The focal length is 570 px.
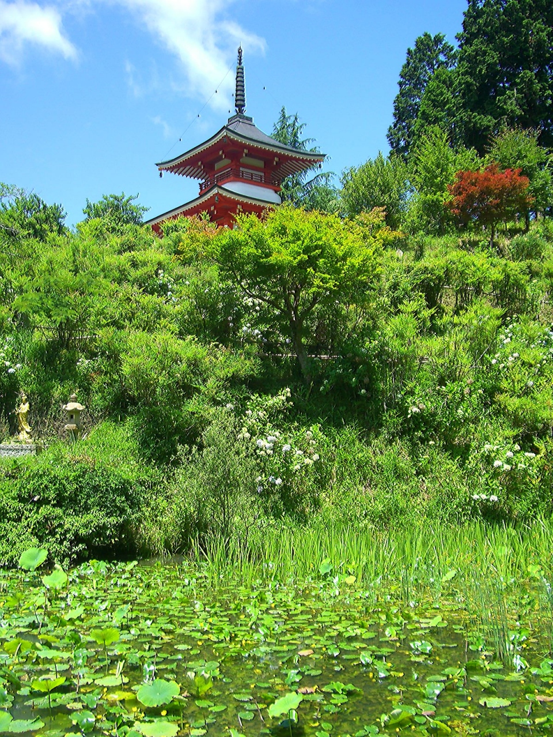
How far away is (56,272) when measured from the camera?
31.6 ft

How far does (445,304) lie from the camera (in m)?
11.0

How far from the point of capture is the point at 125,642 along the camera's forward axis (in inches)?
141

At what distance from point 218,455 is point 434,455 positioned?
3.30 meters

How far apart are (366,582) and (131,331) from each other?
6171 millimetres

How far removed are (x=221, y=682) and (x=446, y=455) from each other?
5.85m

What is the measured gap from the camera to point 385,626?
3.91m

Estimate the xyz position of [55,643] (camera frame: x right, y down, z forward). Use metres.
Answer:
(-1.33, 1.66, 3.44)

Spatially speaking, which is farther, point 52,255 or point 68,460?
point 52,255

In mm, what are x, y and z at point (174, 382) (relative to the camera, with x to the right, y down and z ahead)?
(-1481, 196, 8250)

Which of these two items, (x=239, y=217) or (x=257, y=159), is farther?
(x=257, y=159)

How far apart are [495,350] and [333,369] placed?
2647mm

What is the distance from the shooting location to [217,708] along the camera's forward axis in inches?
107

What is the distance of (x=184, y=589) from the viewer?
15.9ft

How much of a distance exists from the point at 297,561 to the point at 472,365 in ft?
16.4

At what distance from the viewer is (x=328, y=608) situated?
4316 mm

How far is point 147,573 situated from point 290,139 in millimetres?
25426

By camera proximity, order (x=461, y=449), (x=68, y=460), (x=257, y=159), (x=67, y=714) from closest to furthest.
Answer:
1. (x=67, y=714)
2. (x=68, y=460)
3. (x=461, y=449)
4. (x=257, y=159)

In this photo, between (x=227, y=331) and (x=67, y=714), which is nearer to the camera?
(x=67, y=714)

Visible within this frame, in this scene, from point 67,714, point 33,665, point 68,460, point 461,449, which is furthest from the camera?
point 461,449

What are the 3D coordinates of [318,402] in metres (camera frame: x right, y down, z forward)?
(0.67, 0.55, 9.12)

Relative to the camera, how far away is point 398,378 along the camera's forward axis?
29.6ft

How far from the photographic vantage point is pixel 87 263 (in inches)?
410
